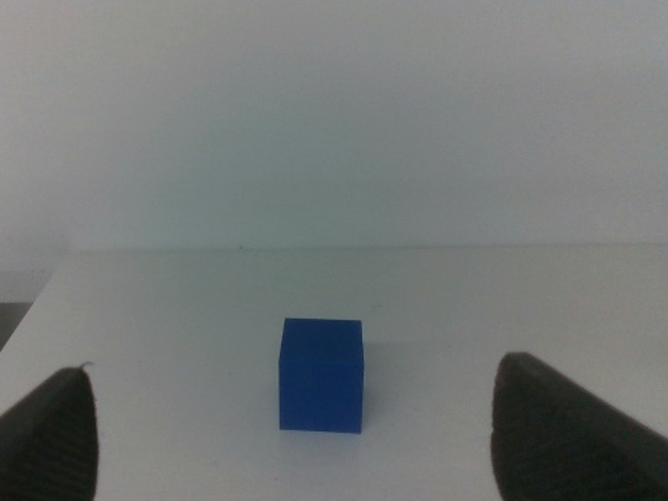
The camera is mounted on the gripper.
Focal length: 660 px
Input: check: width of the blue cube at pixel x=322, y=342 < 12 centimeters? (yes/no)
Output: yes
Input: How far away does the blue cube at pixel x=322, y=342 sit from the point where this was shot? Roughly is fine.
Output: 40 centimeters
